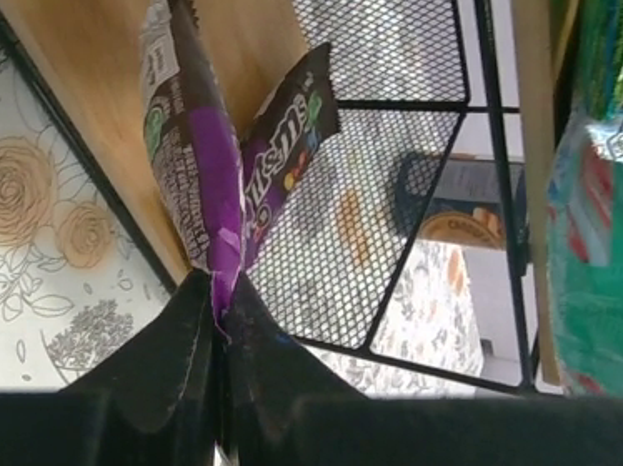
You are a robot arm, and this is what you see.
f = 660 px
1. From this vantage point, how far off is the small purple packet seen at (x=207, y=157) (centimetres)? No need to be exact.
13 cm from the camera.
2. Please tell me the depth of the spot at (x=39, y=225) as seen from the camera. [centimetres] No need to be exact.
23 cm from the camera.
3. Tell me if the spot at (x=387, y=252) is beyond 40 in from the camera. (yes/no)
No.
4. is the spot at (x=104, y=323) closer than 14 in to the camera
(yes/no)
Yes.
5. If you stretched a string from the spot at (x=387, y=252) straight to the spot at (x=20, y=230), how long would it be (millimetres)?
366 mm
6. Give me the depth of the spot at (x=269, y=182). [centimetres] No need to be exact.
The spot at (x=269, y=182) sits about 31 cm away.
